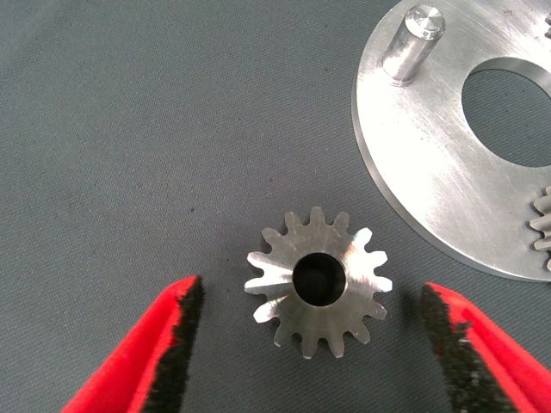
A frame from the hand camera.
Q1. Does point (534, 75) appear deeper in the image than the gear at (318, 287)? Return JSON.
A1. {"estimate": true}

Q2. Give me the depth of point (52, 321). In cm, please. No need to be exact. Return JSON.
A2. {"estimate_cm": 11}

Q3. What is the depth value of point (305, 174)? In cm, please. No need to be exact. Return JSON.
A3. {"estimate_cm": 13}

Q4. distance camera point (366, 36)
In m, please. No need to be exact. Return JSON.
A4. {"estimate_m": 0.15}

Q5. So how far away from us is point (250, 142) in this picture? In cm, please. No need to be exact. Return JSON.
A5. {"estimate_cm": 13}

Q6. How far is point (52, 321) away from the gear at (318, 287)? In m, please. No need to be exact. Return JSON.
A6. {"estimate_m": 0.09}

